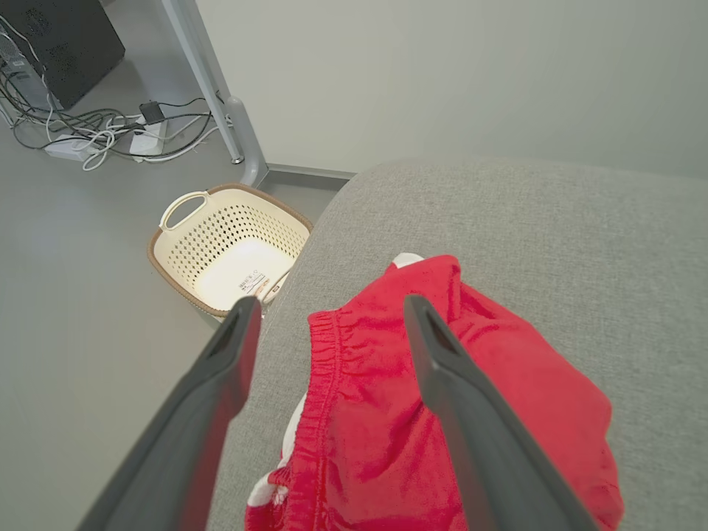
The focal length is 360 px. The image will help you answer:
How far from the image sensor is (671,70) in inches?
19.41

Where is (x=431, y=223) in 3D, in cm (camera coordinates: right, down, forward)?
(6.4, -3.5, 30.8)

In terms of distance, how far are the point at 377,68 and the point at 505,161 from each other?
0.372 m

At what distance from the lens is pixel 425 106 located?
0.650 m

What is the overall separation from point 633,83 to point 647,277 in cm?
43.3

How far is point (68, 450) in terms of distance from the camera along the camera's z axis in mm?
613

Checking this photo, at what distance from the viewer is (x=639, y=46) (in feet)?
1.591

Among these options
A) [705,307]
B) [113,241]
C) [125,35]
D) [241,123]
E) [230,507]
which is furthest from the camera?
[125,35]

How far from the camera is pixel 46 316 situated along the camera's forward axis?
80.7 centimetres

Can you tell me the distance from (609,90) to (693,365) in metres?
0.491

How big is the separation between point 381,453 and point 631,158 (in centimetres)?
67.7

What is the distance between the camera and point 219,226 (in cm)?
78.0

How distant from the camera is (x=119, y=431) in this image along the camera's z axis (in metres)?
0.623

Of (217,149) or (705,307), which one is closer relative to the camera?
(705,307)

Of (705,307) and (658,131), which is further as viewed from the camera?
(658,131)

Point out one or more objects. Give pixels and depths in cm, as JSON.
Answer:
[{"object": "sticker", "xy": [252, 283], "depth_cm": 73.5}]

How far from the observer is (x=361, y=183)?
377 millimetres

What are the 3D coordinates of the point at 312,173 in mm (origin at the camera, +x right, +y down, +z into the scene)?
(-102, -220, 879)
